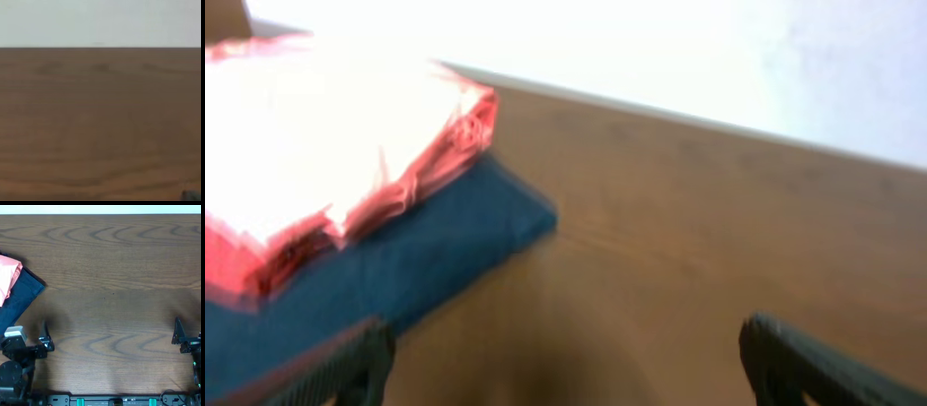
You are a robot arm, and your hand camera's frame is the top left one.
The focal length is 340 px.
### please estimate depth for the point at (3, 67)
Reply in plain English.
It's about 0.528 m away.

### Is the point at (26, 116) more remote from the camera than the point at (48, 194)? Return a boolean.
True

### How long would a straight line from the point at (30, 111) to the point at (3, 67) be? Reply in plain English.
Just about 0.132 m.

